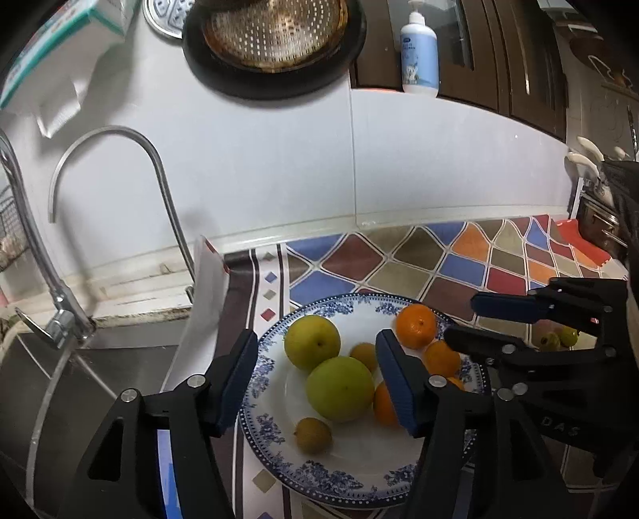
Prompt: Depth reading at the spot at pixel (243, 100)?
1: 24 cm 2: 12 cm 3: 6 cm
Response: 1: 24 cm

Prompt: How far is the spot at pixel (471, 145) from the spot at pixel (224, 271)?
1: 92 cm 2: 44 cm 3: 21 cm
Response: 2: 44 cm

Prompt: how far away is the spot at pixel (223, 252) from the spot at pixel (125, 192)
1: 19 cm 2: 5 cm 3: 10 cm
Response: 1: 19 cm

Prompt: Let me know the depth of the spot at pixel (223, 252).
1: 60 cm 2: 33 cm 3: 18 cm
Response: 2: 33 cm

Prompt: Tell me the distance from the viewpoint to the spot at pixel (382, 346).
1: 10 cm 2: 19 cm
Response: 1: 10 cm

Prompt: the spot at pixel (471, 145) further than 16 cm from cam
1: No 2: Yes
Response: 2: Yes

Prompt: Find the depth of the spot at pixel (224, 271).
1: 20 cm 2: 32 cm
Response: 2: 32 cm

Prompt: Tell me: the spot at pixel (445, 176) or the spot at pixel (125, 192), which is nearer the camera?
1: the spot at pixel (445, 176) 2: the spot at pixel (125, 192)
Response: 2: the spot at pixel (125, 192)

